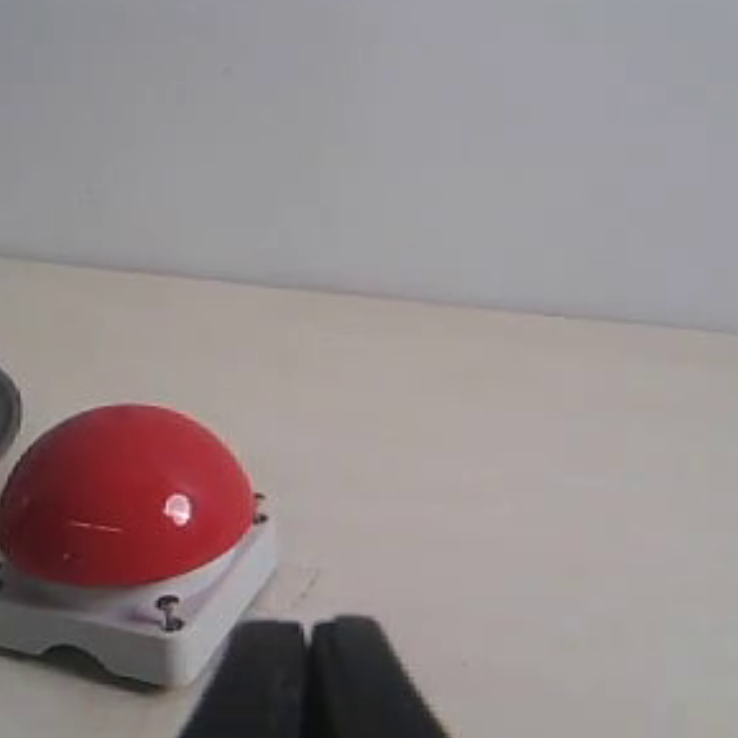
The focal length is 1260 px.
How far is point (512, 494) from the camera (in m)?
0.528
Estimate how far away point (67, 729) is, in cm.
40.2
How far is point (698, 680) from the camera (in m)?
0.421
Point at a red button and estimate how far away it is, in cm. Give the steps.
Pixel: (126, 494)
Opposite edges: (3, 495), (251, 495)
Size in pixels = 251 - 3 = 248 px
Actual size: about 8.4 cm
Depth = focal length * actual size / size in pixels = 1260 * 8.4 / 248 = 42.7 cm
